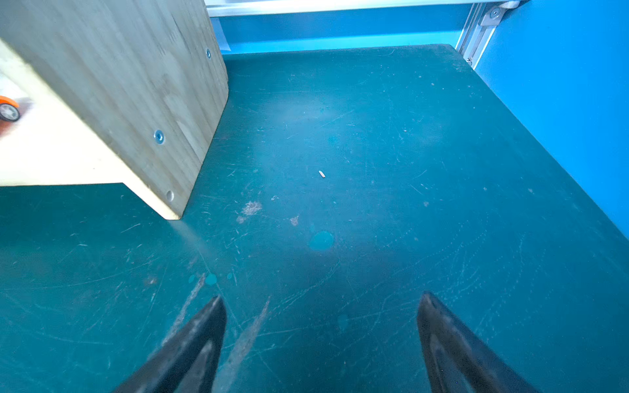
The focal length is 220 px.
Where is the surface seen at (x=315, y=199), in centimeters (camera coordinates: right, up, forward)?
(-0.1, -1.6, 20.1)

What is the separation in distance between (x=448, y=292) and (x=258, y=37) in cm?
40.8

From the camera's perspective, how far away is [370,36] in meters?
0.368

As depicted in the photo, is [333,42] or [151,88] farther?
[333,42]

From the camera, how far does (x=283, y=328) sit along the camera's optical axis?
144 millimetres

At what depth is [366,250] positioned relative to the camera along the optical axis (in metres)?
0.173

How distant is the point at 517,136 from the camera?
0.245m

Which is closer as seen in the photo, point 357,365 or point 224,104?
point 357,365

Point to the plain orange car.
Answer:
(8, 109)

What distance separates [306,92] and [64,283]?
28.9cm

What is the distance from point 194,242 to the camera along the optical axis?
179 mm

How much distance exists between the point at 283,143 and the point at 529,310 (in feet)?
0.775

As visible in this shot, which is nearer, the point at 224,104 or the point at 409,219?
the point at 409,219

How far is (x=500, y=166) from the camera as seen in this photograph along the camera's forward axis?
0.219 meters

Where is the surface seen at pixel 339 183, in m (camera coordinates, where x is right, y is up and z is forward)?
(0.022, -0.002, 0.211)

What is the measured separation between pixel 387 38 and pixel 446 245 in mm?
336

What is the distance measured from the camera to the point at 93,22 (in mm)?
118

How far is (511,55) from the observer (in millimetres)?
321
